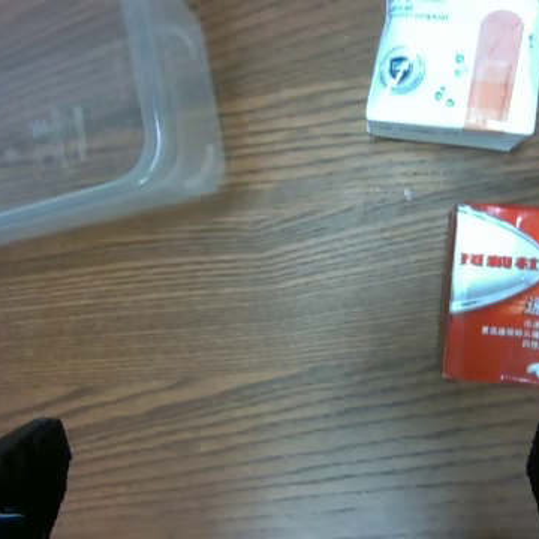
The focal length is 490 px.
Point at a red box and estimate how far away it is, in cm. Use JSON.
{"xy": [530, 252], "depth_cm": 22.8}
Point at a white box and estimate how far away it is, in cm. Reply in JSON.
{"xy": [454, 90], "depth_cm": 22.7}
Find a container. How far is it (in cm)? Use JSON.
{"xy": [35, 104], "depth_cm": 32.1}
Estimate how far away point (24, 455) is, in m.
0.08
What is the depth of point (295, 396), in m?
0.29
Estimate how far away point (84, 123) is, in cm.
31.3
